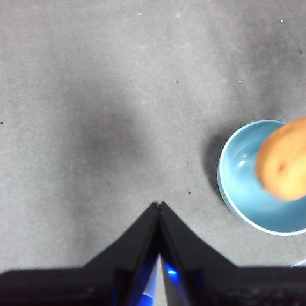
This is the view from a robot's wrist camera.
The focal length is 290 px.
**depth from camera for the bare table at (77, 115)**
0.352 meters

**depth from camera for the bowl at (243, 192)**
0.341 meters

**depth from camera for the spot at (83, 43)**
0.383 meters

**depth from camera for the spot at (183, 284)**
0.073 meters

**depth from camera for the spot at (189, 221)**
0.327 meters

**depth from camera for the spot at (117, 13)**
0.402 meters

**Which is at less depth: the spot at (235, 42) or the spot at (30, 186)?**
The spot at (30, 186)

